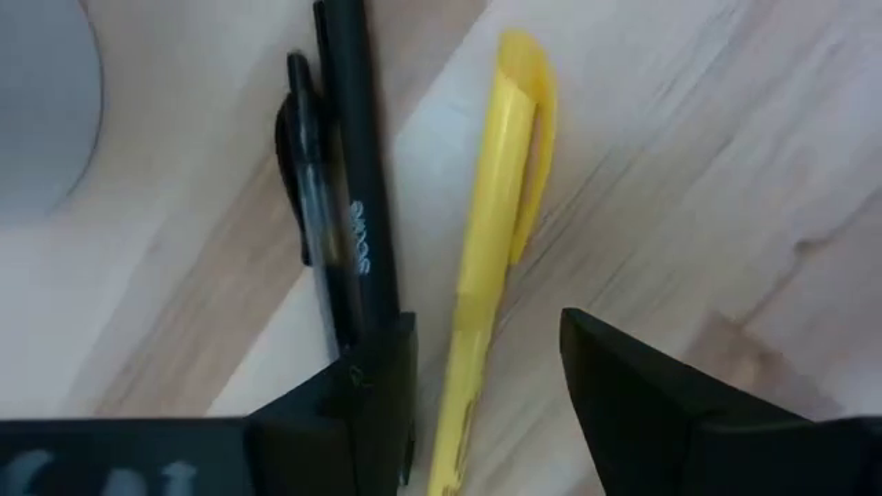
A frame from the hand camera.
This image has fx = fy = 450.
Follow the gripper's pointing line: does it get within 1.2 inches of the black pen at pixel (363,142)? Write 1 for yes and 0 for no.
=> 0
Follow the gripper's pointing line: does it get within 1 inch of the yellow pen at pixel (525,87)? Write 1 for yes and 0 for no.
=> 0
